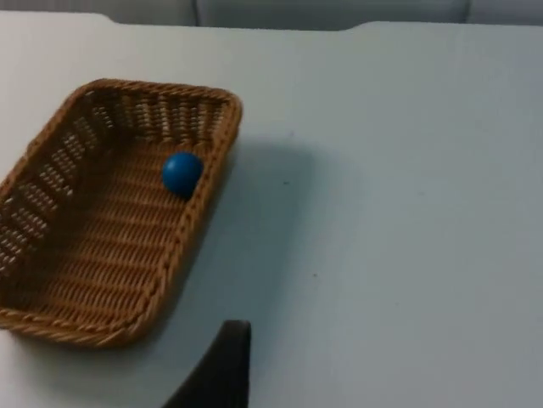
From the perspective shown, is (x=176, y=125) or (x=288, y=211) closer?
(x=288, y=211)

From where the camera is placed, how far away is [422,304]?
17.42 inches

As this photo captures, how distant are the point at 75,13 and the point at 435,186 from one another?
653mm

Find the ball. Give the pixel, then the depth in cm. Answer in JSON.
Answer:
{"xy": [181, 173], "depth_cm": 50.9}

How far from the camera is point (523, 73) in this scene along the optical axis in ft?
2.102

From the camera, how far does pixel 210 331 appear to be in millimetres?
443

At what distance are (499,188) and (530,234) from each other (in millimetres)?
61

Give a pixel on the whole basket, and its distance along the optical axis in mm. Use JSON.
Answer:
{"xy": [102, 222], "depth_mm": 525}

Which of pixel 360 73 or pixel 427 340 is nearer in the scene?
pixel 427 340

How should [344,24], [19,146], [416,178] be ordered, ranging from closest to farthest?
[416,178]
[19,146]
[344,24]

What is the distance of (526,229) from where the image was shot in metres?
0.486

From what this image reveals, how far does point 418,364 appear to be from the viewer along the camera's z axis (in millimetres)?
408

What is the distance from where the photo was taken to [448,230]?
1.613 feet

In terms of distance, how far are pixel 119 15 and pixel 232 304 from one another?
0.634m

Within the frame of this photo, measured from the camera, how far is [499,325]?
424mm

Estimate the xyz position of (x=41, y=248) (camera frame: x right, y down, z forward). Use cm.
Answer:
(-22.2, 2.9, 50.7)

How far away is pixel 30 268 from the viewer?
493mm

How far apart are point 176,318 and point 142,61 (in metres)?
0.428

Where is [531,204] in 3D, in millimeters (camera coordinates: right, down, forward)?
(252, -14, 504)
